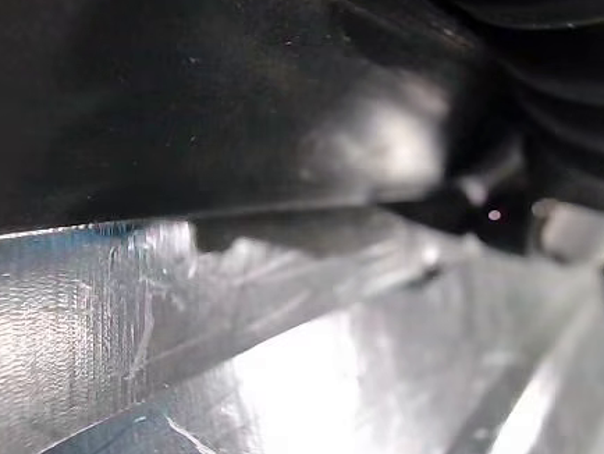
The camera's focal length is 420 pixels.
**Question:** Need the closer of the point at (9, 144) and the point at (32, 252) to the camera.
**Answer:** The point at (9, 144).

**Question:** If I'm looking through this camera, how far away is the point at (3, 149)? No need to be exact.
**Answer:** 9 centimeters.

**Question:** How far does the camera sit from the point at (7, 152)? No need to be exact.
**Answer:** 10 centimeters.

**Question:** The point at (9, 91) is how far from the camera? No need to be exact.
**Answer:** 9 centimeters.

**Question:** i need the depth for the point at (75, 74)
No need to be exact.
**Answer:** 9 centimeters.

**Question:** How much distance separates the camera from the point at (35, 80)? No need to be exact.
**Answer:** 9 centimeters.

